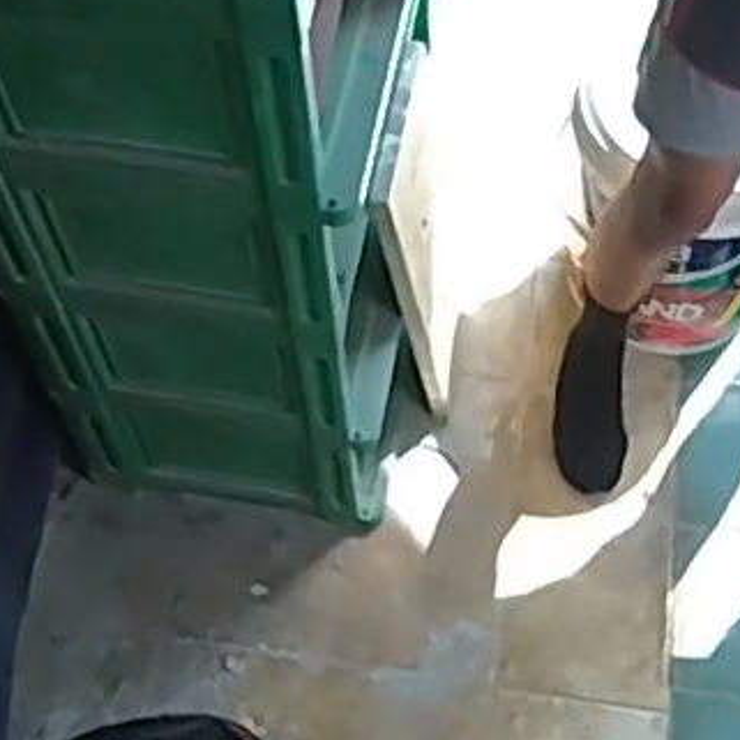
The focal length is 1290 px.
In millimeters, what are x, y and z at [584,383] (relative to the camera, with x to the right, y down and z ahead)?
(288, 16, 1749)

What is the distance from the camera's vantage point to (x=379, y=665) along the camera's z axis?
1629 millimetres

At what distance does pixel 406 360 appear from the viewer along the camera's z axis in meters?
1.68

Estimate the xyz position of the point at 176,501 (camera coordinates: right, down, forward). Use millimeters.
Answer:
(-256, 170, 1720)

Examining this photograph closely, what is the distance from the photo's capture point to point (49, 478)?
1681 mm

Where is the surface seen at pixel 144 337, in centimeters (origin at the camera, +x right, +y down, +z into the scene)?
(-24.9, -3.7, 142.0)

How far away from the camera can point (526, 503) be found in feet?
5.61

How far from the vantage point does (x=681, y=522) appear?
1.70 metres

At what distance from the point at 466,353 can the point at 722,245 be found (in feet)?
1.32

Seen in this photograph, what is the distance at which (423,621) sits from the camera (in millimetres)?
1648

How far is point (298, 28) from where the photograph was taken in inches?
35.23

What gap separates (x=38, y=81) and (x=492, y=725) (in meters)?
0.95

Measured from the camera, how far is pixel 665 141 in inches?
49.82

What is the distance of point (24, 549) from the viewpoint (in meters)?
1.64

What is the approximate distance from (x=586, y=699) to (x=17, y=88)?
3.255 feet

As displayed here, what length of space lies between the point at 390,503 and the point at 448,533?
8.6 cm
